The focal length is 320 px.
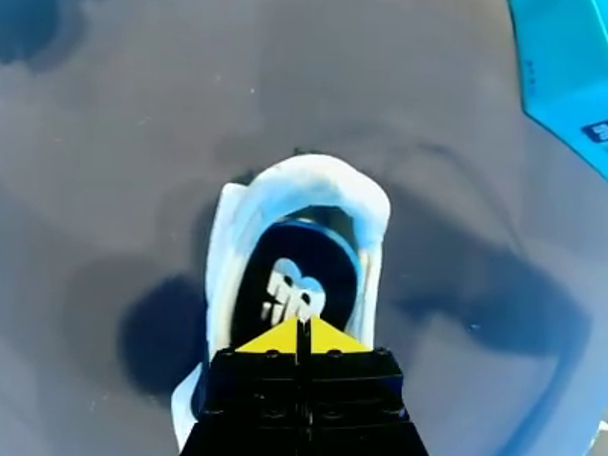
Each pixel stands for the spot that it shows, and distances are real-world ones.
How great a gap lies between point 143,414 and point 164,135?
0.210 metres

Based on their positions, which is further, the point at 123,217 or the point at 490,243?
the point at 490,243

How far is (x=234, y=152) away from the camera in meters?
0.213

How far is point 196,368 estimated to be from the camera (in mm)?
197

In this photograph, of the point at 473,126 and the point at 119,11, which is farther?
the point at 473,126

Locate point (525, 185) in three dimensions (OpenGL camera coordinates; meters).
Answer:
(0.246, 0.042, -0.291)

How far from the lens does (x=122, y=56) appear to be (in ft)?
0.620

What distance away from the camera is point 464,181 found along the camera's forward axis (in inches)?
10.44

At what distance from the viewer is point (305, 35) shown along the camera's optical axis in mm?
227

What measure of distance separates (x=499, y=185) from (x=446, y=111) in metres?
0.095

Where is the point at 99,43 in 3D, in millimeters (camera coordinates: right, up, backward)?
(-164, 142, -183)

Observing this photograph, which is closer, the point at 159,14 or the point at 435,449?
the point at 159,14

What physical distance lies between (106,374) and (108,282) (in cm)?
7.3

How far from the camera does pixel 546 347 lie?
31.1 cm

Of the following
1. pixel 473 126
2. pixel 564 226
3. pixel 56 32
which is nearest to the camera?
pixel 56 32

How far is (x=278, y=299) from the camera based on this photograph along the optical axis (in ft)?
0.468

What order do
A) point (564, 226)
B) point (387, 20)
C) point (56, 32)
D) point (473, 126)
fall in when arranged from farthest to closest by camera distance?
point (564, 226) → point (473, 126) → point (387, 20) → point (56, 32)

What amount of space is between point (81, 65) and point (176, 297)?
0.194 metres

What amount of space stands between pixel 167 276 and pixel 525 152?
0.375m

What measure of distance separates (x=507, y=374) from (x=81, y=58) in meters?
0.524

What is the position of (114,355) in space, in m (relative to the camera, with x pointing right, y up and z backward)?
(-0.136, -0.095, -0.189)

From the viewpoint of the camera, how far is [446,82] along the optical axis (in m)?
0.263

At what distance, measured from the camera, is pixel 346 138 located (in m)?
0.235
